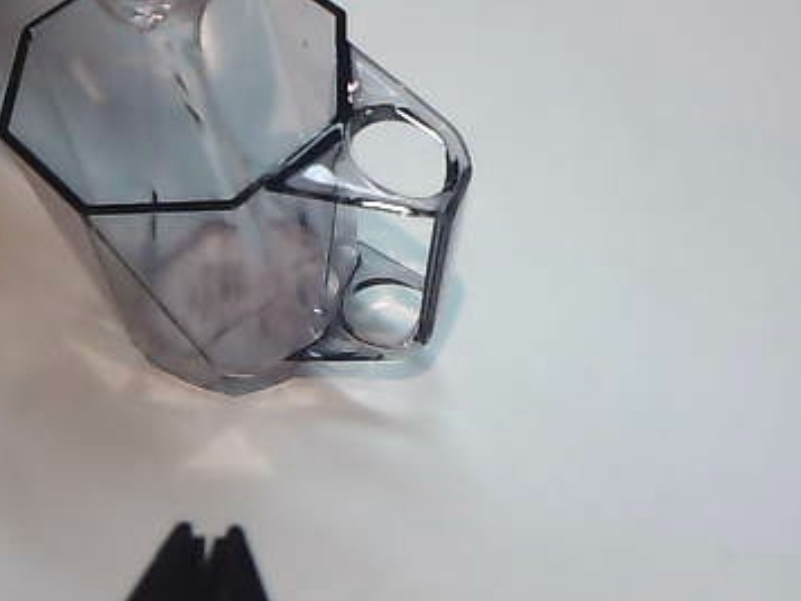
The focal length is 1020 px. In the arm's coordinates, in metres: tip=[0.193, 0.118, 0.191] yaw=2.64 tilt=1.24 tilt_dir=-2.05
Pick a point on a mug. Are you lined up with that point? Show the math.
Mug: at (232, 200)
Spot straight below the gripper: below the picture
Error right in the picture: about -0.013 m
Error up in the picture: about 0.094 m
Picture right, in the arm's axes = (cos(yaw), sin(yaw)) = (cos(2.64), sin(2.64)) = (-0.877, 0.481)
Picture up, in the arm's axes = (-sin(yaw), cos(yaw)) = (-0.481, -0.877)
Move = error right * picture right + error up * picture up = -0.013 * (-0.877, 0.481) + 0.094 * (-0.481, -0.877) = (-0.034, -0.089) m
Goal = tip + move = (0.193, 0.118) + (-0.034, -0.089) = (0.159, 0.029) m
Length of the move = sqrt((-0.034)^2 + (-0.089)^2) = 0.095 m
Lined up (within 0.02 m)? 0.095 >= 0.02, so no
